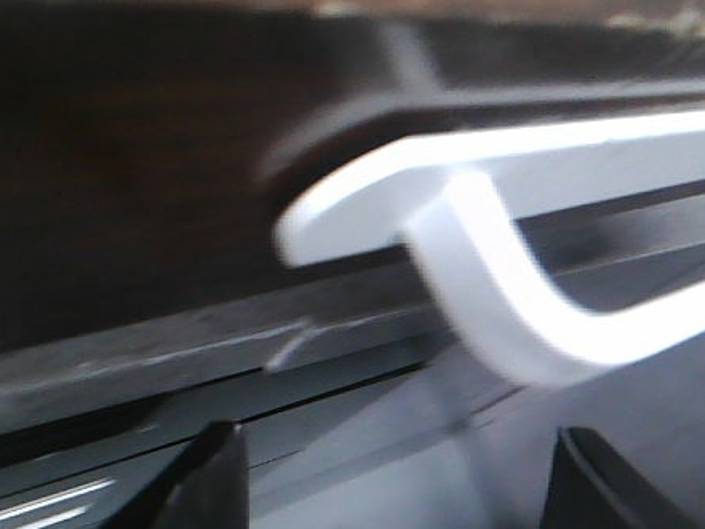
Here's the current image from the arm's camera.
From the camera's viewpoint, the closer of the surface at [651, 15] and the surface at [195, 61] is the surface at [195, 61].
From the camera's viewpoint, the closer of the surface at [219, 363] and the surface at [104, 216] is the surface at [104, 216].
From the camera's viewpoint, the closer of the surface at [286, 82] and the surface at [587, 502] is the surface at [286, 82].
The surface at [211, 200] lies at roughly 0.089 m from the camera.
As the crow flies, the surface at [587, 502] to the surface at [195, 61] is 0.069 m.
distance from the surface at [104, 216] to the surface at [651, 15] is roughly 0.069 m
